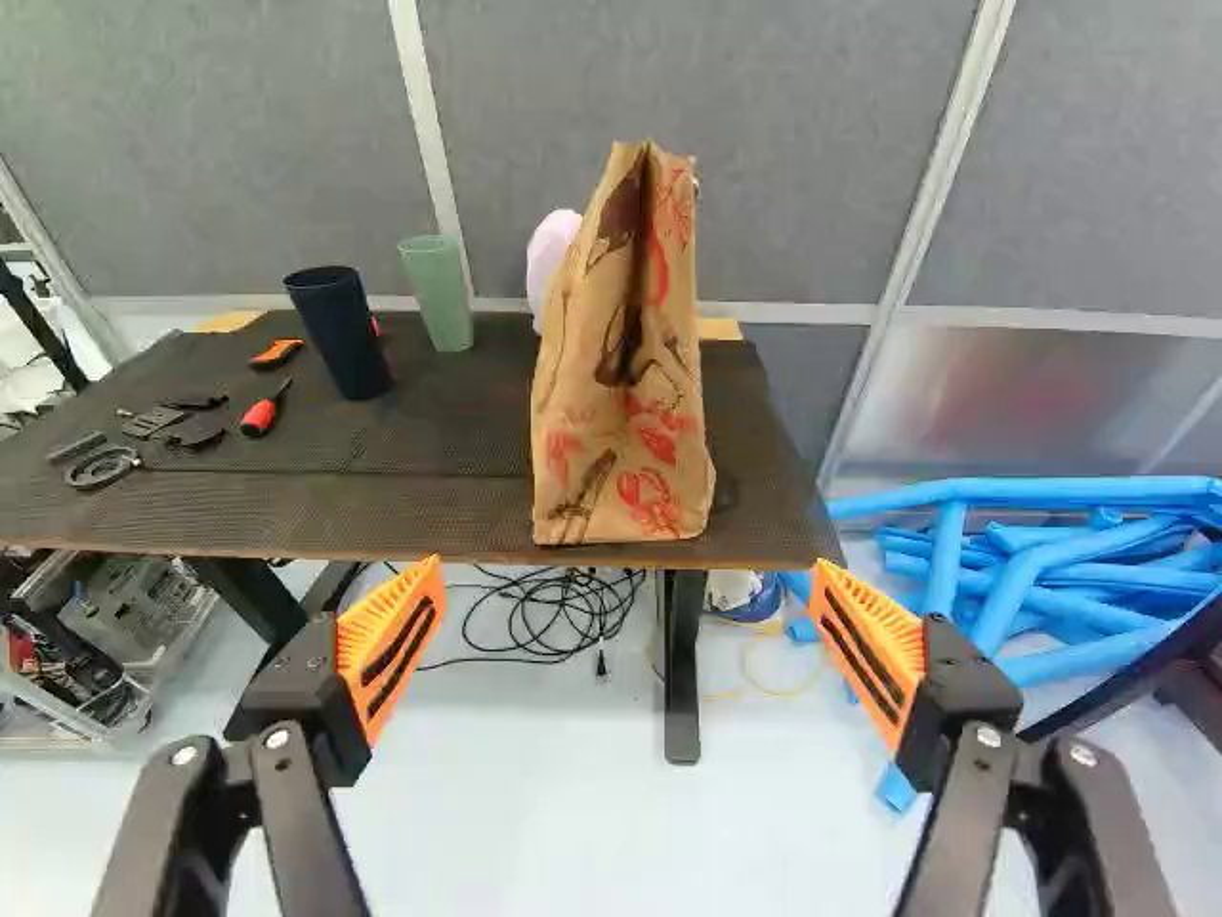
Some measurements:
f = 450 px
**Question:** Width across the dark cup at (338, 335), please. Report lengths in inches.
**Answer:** 3.4 inches or so.

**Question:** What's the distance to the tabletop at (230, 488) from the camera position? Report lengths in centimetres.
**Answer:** 52.5 centimetres from the camera.

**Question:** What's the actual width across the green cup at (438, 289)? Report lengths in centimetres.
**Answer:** Maybe 7.7 centimetres.

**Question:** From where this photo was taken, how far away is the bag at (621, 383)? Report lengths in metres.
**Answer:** It's roughly 0.367 metres from the lens.

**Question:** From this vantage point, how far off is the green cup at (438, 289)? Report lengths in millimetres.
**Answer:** The green cup at (438, 289) sits about 708 millimetres away.

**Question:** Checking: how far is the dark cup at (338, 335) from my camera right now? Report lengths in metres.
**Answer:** It's about 0.604 metres away.

